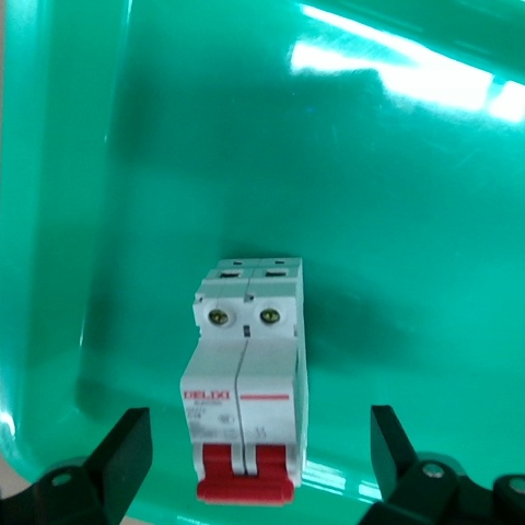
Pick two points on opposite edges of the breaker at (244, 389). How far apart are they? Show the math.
True span ≈ 9.0 cm
Endpoints: (244, 259), (244, 503)
Apparent span = 503 − 259 = 244 px
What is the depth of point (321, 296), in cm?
18.7
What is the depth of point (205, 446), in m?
0.14
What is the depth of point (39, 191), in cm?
15.2
